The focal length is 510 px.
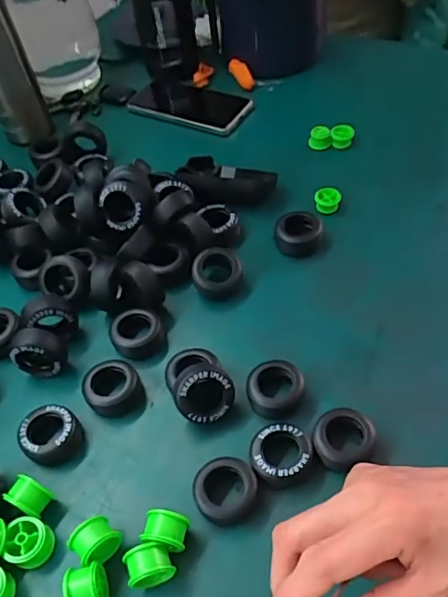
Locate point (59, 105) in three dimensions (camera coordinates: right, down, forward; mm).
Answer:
(-224, -255, 770)

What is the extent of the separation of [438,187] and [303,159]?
15.8 cm

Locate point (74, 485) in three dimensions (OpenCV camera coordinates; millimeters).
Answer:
(-123, 156, 403)

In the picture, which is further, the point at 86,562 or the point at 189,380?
the point at 189,380

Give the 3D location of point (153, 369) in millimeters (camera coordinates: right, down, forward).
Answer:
(-65, 69, 472)

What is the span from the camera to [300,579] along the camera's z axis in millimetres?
231

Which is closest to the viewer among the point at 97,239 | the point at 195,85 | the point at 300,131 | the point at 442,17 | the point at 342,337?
the point at 342,337

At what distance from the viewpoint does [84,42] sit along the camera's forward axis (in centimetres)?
80.6

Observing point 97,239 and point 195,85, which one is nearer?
point 97,239

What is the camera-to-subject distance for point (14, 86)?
0.673 metres

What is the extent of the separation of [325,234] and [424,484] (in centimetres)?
33.5

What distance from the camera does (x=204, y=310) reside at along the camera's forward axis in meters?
0.514

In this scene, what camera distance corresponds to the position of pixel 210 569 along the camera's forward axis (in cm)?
34.3

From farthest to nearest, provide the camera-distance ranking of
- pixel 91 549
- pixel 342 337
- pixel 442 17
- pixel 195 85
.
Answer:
pixel 442 17 → pixel 195 85 → pixel 342 337 → pixel 91 549

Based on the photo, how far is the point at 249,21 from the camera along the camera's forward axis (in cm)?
79.7

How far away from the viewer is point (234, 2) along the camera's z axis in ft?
2.541

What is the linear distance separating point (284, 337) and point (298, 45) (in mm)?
498

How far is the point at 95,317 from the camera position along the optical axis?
1.702 ft

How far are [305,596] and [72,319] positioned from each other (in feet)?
1.122

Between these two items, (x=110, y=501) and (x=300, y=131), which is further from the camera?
(x=300, y=131)

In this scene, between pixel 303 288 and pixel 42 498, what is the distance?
12.10 inches

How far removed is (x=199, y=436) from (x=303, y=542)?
0.184m

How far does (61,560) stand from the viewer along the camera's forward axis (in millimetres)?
363
